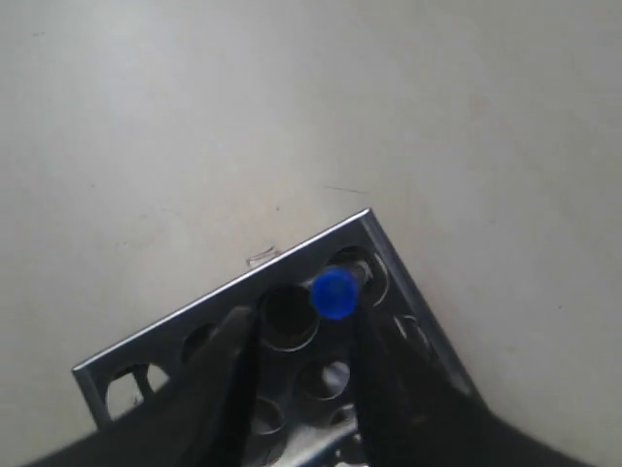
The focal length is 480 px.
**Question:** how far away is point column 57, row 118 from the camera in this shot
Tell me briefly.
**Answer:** Close to 10.1 inches.

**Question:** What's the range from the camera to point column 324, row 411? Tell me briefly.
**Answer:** Maybe 5.8 inches.

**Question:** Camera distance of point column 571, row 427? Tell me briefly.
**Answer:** 8.9 inches or so.

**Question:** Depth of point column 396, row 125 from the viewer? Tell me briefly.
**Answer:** 10.0 inches, roughly.

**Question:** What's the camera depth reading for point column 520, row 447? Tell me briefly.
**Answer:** 2.5 inches.

